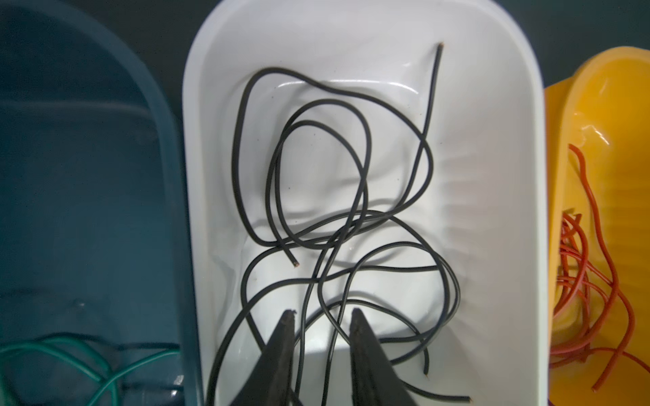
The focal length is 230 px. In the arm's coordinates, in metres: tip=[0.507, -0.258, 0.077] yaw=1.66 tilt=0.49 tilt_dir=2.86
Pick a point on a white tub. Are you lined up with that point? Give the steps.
White tub: pixel (360, 44)
Spot straight below the gripper: (301, 276)
Offset right in the picture ≈ 0.030 m
Offset up in the picture ≈ 0.128 m
Picture right, in the arm's axes = (cos(yaw), sin(yaw)) = (cos(1.66), sin(1.66)) = (-0.089, 0.996)
Picture up, in the arm's axes = (-sin(yaw), cos(yaw)) = (-0.996, -0.089)
Move = offset right · picture right + offset up · picture up = 0.030 · (-0.089, 0.996) + 0.128 · (-0.996, -0.089) = (-0.130, 0.018) m
Goal = tip + move = (0.507, -0.258) + (-0.130, 0.018) = (0.377, -0.240) m
Length of the move = √((-0.130)² + 0.018²) = 0.131 m
Lined up (within 0.02 m)? 0.131 ≥ 0.02, so no
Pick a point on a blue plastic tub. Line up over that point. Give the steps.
Blue plastic tub: pixel (95, 263)
Spot straight below the gripper: (301, 276)
Offset right in the picture ≈ -0.120 m
Offset up in the picture ≈ 0.015 m
Picture right, in the arm's axes = (cos(yaw), sin(yaw)) = (cos(1.66), sin(1.66)) = (-0.089, 0.996)
Picture up, in the arm's axes = (-sin(yaw), cos(yaw)) = (-0.996, -0.089)
Move = offset right · picture right + offset up · picture up = -0.120 · (-0.089, 0.996) + 0.015 · (-0.996, -0.089) = (-0.004, -0.121) m
Goal = tip + move = (0.507, -0.258) + (-0.004, -0.121) = (0.503, -0.379) m
Length of the move = √((-0.004)² + (-0.121)²) = 0.121 m
Already lined up (within 0.02 m)? 0.121 ≥ 0.02, so no
